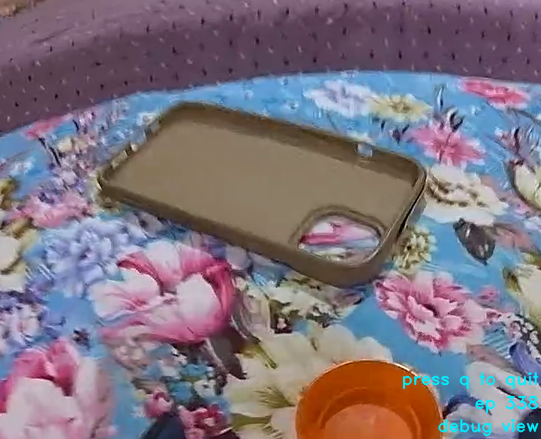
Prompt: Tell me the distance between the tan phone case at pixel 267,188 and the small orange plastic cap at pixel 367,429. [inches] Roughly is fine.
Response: approximately 5 in

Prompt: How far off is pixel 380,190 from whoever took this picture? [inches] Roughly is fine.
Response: approximately 8 in

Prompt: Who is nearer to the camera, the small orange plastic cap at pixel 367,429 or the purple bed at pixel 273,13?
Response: the small orange plastic cap

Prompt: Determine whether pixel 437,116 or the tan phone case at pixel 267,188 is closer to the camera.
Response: the tan phone case at pixel 267,188

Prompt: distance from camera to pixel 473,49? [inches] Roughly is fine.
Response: approximately 29 in

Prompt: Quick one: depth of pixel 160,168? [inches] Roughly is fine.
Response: approximately 9 in

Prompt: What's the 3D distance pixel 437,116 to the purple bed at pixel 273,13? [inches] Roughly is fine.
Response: approximately 24 in

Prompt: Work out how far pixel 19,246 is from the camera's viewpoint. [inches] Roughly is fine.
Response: approximately 8 in

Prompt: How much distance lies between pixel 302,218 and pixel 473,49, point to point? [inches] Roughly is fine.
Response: approximately 29 in

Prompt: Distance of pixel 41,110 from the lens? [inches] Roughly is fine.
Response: approximately 33 in

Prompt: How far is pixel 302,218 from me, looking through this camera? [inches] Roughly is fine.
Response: approximately 7 in

